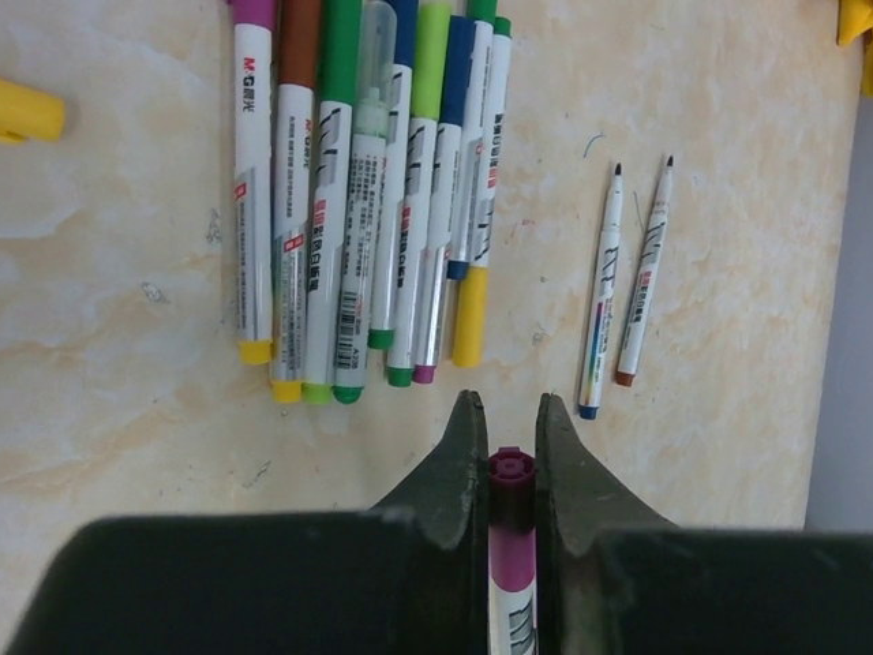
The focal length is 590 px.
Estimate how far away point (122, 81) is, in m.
0.16
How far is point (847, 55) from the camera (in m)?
0.54
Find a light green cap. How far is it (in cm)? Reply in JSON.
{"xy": [431, 81], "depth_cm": 21.3}
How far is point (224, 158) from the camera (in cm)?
17.6
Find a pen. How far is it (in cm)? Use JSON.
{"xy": [609, 239], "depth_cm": 30.6}
